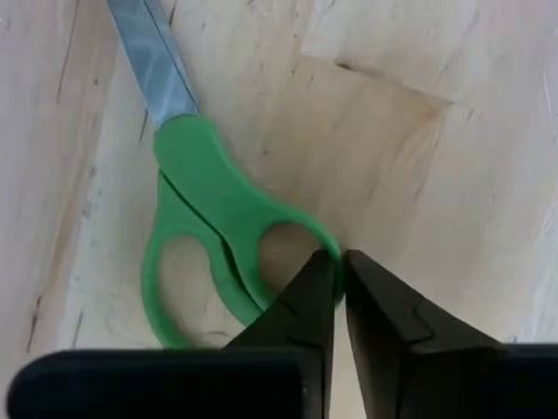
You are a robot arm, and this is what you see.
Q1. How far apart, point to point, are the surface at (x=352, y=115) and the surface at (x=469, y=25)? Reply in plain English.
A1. Looks like 3.8 cm.

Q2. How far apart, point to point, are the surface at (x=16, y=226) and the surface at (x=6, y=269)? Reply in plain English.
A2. Looks like 1.3 cm.

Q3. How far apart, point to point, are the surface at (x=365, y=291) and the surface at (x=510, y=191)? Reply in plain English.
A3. Looks like 5.5 cm.

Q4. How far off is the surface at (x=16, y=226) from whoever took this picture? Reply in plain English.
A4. Around 10.9 cm.

